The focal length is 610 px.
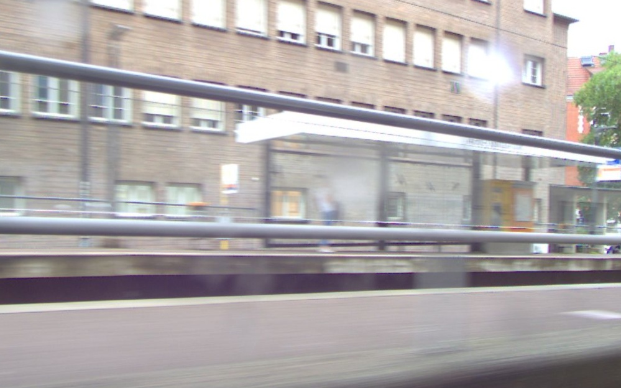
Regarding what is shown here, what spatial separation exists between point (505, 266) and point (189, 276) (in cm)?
833

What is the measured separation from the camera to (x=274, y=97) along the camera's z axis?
206 cm

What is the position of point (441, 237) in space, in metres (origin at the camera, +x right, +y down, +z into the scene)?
(0.52, 0.17, 2.59)

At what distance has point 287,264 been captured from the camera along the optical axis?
1168 cm

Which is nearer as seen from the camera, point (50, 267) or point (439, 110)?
point (50, 267)

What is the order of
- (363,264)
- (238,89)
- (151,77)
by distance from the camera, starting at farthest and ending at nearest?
(363,264)
(238,89)
(151,77)

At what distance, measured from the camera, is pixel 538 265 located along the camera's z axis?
16564 millimetres

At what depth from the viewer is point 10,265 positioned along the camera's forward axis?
8.60m

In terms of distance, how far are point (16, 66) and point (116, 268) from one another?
8.51 meters

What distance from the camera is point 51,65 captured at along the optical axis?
1639 millimetres

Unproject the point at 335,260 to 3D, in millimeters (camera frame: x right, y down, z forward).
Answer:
(465, 1309, 12461)

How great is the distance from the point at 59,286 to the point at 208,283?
9.34 feet

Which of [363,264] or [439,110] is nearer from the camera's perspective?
[363,264]

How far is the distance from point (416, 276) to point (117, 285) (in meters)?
7.41

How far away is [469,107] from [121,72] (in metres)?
28.1

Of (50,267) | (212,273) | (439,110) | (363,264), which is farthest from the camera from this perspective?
(439,110)

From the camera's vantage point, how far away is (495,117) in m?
29.7

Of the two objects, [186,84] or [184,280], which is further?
[184,280]

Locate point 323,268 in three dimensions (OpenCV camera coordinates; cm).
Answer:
(22, 142, 1222)

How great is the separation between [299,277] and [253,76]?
10.9 meters

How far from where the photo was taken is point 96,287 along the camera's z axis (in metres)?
10.1

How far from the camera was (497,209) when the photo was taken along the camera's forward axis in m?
18.5

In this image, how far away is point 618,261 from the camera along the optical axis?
54.0 feet
